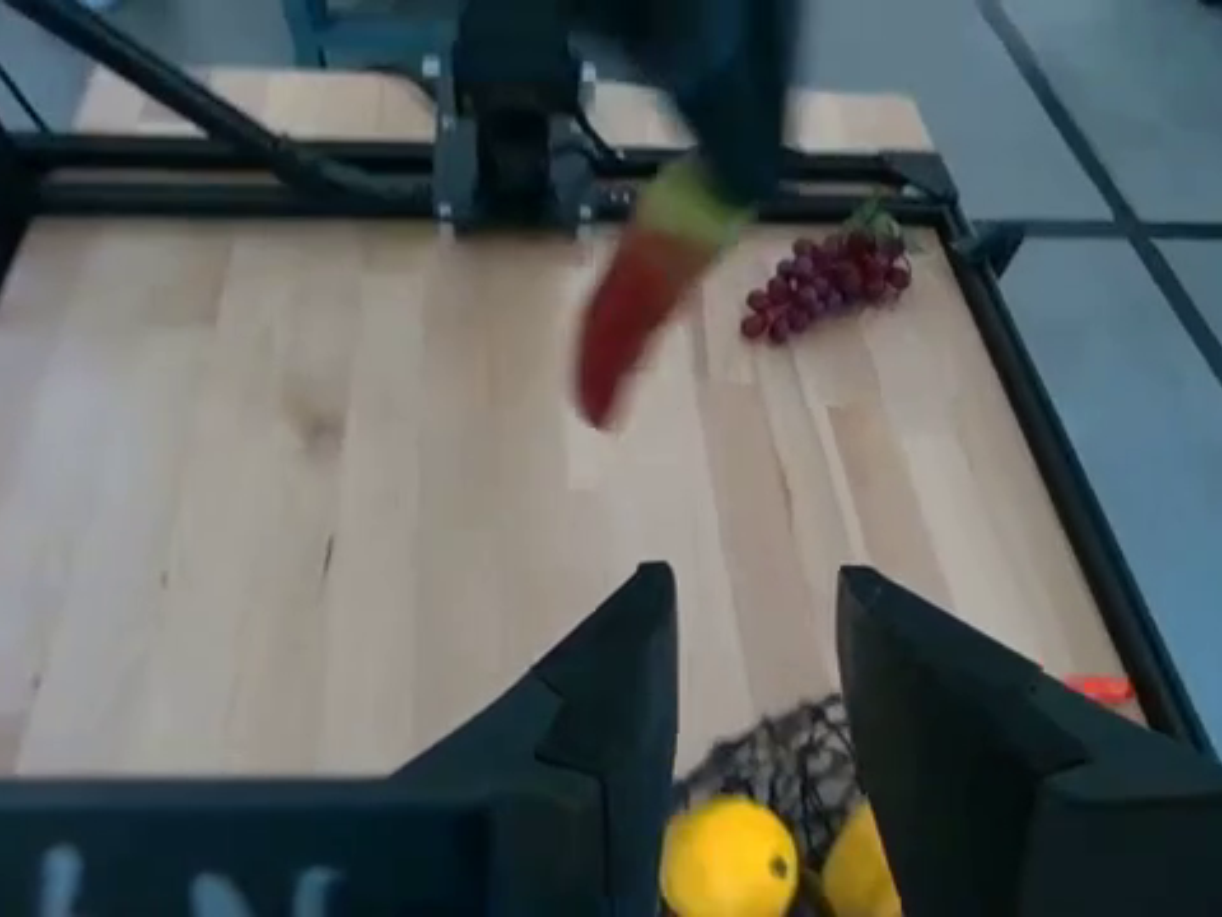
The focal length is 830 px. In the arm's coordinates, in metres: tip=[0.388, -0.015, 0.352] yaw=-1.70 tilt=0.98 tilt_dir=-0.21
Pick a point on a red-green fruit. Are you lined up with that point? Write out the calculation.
Red-green fruit: at (625, 322)
Where the gripper would land, going straight down: (602, 915)
Error right in the picture ≈ -0.016 m, after correcting for the viewing angle (in raw pixels, the point is right of the landing spot)
Error up in the picture ≈ 0.137 m
Picture right, in the arm's axes = (cos(yaw), sin(yaw)) = (cos(-1.70), sin(-1.70)) = (-0.129, -0.992)
Picture up, in the arm's axes = (-sin(yaw), cos(yaw)) = (0.992, -0.129)
Move = error right × picture right + error up × picture up = -0.016 × (-0.129, -0.992) + 0.137 × (0.992, -0.129) = (0.138, -0.002) m
Goal = tip + move = (0.388, -0.015) + (0.138, -0.002) = (0.526, -0.017) m
Length of the move = √(0.138² + (-0.002)²) = 0.138 m
Lined up (within 0.02 m)? 0.138 ≥ 0.02, so no
